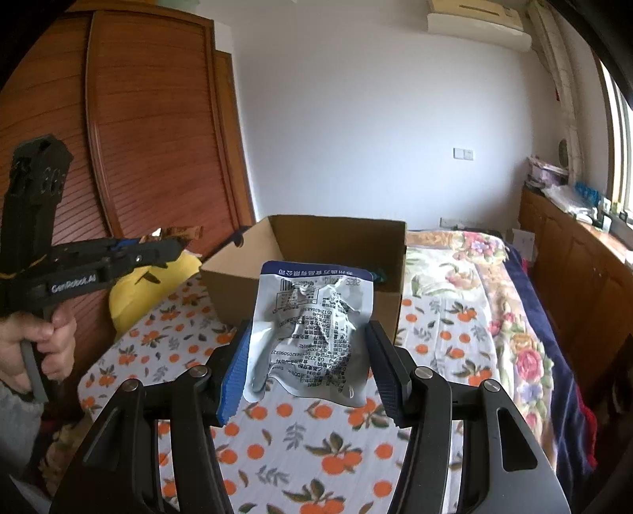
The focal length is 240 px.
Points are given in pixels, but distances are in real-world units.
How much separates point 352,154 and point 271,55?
4.018 feet

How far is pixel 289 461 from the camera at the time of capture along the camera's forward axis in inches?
8.04

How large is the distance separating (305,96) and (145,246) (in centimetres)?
208.8

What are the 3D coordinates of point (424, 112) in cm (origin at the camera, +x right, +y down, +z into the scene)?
(88.6, -116.1, 147.1)

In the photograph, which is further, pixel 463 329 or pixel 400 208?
pixel 400 208

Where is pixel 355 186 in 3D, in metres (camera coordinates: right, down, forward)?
(0.384, -0.651, 1.991)

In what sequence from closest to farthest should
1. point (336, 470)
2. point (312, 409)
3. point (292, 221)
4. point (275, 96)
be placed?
point (336, 470), point (312, 409), point (292, 221), point (275, 96)

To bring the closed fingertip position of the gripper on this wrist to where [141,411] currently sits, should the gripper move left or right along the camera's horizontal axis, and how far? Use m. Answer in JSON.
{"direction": "left", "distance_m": 0.054}

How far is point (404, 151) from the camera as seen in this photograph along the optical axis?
1694mm

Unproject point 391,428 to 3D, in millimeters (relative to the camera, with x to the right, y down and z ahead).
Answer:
(96, 196, 226)

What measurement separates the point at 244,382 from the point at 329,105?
2.099m

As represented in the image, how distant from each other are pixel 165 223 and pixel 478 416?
3.550 feet

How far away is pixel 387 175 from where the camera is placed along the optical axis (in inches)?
72.76

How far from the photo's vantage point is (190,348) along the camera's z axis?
1.213 ft

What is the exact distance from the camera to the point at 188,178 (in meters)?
0.973

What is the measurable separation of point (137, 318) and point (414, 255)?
113.7cm

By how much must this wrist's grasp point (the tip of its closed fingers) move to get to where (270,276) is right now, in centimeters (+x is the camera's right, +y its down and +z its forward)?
(-2.3, -2.8, 0.7)

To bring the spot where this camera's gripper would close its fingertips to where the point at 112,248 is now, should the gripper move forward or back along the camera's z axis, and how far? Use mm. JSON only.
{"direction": "forward", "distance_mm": 36}

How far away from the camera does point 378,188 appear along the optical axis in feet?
6.324

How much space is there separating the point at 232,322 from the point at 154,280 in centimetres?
45.8

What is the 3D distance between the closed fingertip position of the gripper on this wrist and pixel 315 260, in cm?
42.5

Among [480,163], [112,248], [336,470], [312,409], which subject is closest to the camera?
[112,248]

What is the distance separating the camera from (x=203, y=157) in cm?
103.5

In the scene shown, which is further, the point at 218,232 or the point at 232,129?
the point at 232,129

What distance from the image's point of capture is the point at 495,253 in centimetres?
96.0

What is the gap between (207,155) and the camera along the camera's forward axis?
105.4 centimetres

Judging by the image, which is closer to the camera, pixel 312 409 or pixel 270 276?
pixel 270 276
